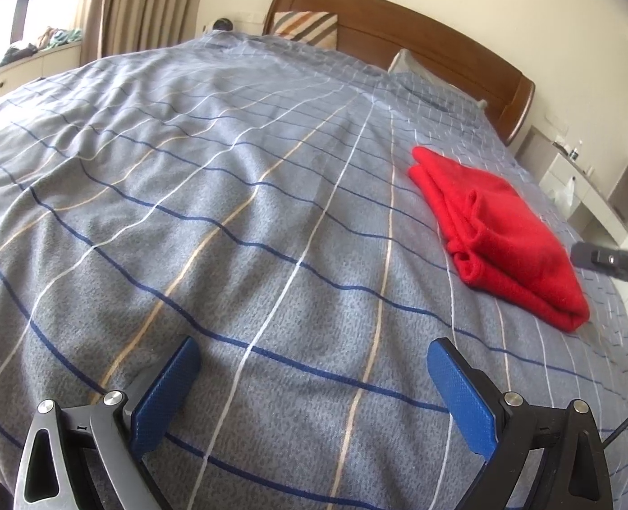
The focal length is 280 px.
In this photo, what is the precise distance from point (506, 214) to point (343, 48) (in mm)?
1653

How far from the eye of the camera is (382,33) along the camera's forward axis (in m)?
1.231

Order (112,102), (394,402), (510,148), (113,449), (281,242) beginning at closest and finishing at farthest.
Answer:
1. (113,449)
2. (394,402)
3. (281,242)
4. (112,102)
5. (510,148)

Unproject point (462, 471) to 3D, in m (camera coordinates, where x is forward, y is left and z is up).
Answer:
(0.082, -0.067, -0.096)

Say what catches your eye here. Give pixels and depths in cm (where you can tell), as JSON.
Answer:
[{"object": "striped pillow", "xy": [307, 29], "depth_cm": 123.5}, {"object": "red garment", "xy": [503, 232]}, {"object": "grey checked bedspread", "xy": [226, 232], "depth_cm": 13.9}, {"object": "wooden headboard", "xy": [406, 29], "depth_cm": 118.3}]

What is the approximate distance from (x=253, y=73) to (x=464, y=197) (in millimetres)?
473

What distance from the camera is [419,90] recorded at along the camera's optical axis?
3.684 feet

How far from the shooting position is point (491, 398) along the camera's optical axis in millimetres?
61

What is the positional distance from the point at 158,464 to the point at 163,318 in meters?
0.056

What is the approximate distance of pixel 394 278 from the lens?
0.153m

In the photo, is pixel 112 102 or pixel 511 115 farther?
pixel 511 115

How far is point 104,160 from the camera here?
0.519 feet

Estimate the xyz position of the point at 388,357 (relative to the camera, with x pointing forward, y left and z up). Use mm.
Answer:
(116, -33, -46)

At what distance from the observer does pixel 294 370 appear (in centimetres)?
10.1

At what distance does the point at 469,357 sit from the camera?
0.415ft

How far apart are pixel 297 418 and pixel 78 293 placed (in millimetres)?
102

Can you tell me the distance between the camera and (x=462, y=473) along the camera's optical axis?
8.2cm

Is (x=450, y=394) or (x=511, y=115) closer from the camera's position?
(x=450, y=394)
